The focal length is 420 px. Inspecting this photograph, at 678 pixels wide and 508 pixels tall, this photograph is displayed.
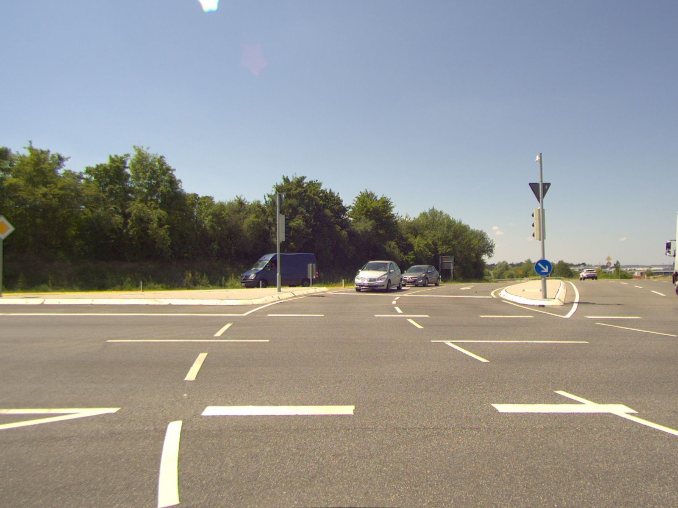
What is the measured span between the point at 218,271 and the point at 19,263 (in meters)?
12.9

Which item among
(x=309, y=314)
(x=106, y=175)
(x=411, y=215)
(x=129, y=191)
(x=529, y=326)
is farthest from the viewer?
(x=411, y=215)

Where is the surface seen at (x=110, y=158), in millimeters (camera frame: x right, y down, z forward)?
(-16935, -6782, 31661)

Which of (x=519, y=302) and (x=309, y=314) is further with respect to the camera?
(x=519, y=302)

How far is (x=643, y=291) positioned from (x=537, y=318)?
11.3 m

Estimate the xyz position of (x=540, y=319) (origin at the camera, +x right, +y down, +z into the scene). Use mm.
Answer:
(5106, 1587, 10341)

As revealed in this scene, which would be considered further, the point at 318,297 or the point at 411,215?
the point at 411,215

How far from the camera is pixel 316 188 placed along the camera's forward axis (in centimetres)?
4610

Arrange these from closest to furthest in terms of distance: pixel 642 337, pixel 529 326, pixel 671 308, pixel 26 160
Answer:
pixel 642 337 < pixel 529 326 < pixel 671 308 < pixel 26 160

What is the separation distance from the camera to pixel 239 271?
35.8 m

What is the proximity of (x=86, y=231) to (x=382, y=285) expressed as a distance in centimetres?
2239

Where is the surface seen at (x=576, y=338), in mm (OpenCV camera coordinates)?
(4572, 1558, 7836)

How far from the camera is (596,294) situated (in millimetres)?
16672

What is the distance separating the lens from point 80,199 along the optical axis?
1196 inches

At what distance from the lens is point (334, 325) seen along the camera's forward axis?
9508 mm

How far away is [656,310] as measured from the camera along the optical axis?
39.8 feet

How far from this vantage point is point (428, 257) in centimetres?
6723

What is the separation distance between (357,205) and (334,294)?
3489 cm

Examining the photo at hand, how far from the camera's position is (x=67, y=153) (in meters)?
31.6

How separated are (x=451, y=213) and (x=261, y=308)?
207 ft

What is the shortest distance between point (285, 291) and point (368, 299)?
4099 mm

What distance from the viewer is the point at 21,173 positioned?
90.1 ft

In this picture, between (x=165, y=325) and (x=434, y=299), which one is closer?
(x=165, y=325)
